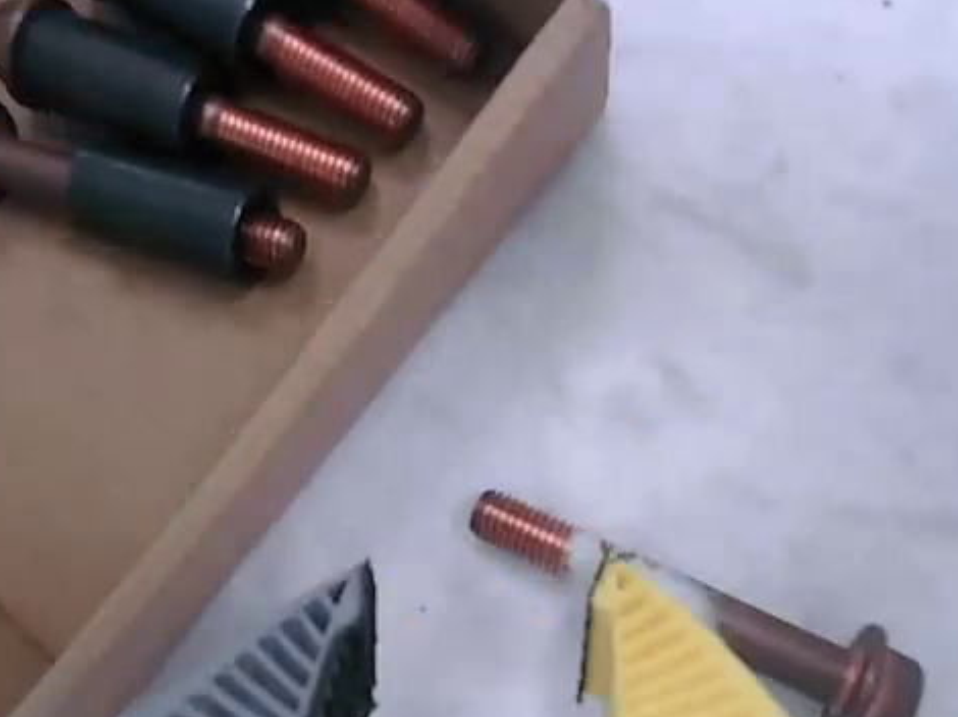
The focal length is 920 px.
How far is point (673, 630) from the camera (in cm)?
11.7
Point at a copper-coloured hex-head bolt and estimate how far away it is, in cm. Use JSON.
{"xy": [867, 687], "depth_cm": 14.3}
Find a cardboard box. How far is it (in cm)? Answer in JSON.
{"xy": [43, 432], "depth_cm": 18.6}
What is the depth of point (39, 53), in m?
0.17
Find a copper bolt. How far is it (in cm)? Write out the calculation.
Position in the image: (304, 62)
Opposite edges: (259, 32), (416, 127)
Span in the image = sqrt((416 - 259)**2 + (127 - 32)**2) = 184 px
True span ~ 3.2 cm
Distance from the camera = focal length * true span / span in the image = 920 * 3.2 / 184 = 16.0 cm
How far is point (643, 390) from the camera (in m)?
0.17
